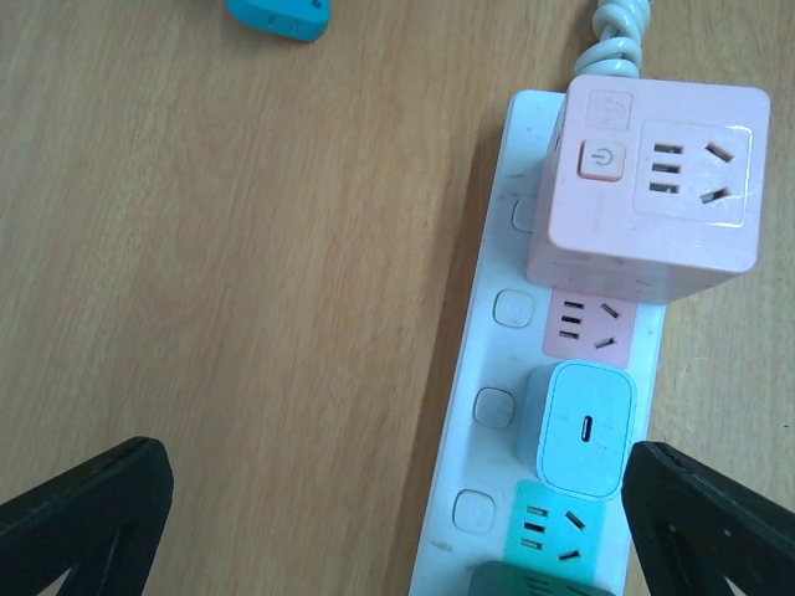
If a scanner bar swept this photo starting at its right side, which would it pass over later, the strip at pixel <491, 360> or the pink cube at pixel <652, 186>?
the strip

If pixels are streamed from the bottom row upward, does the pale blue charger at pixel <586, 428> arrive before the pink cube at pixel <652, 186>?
yes

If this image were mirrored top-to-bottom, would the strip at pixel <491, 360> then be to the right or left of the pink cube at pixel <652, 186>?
left

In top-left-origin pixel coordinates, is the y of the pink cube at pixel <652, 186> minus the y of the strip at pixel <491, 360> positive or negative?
negative

